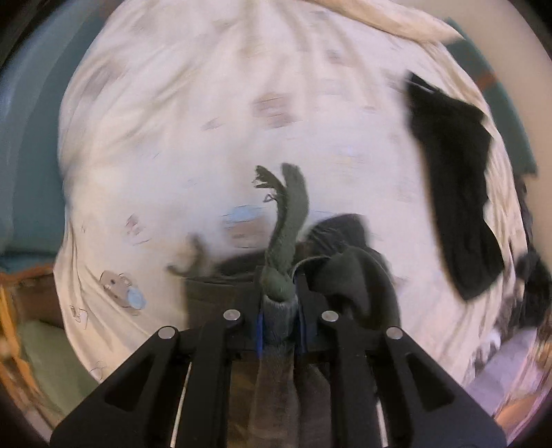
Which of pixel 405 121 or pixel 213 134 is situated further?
pixel 405 121

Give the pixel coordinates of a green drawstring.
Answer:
(288, 214)

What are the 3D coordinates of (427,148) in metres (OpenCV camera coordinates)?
(0.285, -0.144, 0.305)

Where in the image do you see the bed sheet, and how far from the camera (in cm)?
(206, 120), 23.5 cm

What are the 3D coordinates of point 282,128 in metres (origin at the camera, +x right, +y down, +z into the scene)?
(0.008, -0.128, 0.263)

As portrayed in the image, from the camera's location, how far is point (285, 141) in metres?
0.262

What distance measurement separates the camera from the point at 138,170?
190 mm

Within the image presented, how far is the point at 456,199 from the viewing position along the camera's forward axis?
0.982 feet

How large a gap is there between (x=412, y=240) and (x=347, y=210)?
0.144 m

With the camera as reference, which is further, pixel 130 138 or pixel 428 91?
pixel 428 91

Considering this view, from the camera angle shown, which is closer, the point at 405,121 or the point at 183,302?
the point at 183,302

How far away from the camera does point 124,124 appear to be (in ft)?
0.565

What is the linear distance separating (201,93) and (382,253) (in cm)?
34.4

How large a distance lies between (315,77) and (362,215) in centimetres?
24.2

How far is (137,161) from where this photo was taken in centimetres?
18.9

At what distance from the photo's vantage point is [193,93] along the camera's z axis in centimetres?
23.0

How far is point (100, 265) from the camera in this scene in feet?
0.537

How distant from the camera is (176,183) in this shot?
21.4cm

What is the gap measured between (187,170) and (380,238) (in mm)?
276
